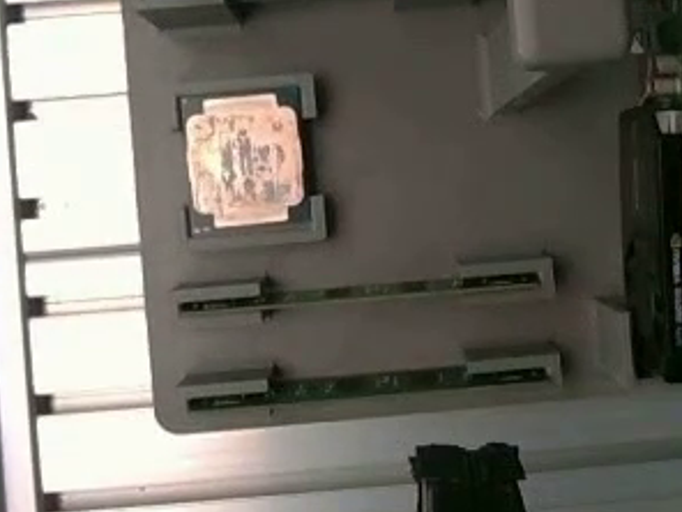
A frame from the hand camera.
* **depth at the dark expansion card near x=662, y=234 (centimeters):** 29
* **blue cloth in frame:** 0
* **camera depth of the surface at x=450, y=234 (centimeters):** 36
